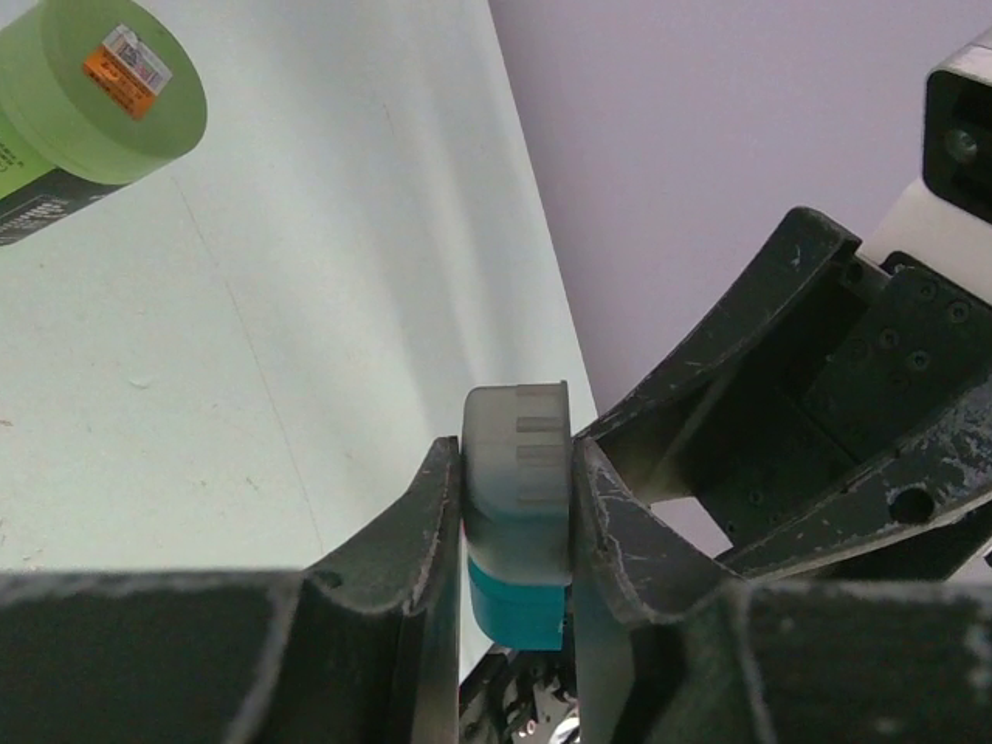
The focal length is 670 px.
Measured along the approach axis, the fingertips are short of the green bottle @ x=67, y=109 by 0.09 metres.
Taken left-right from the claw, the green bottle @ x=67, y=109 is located 0.12 metres left.
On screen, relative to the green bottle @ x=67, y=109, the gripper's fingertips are lower.
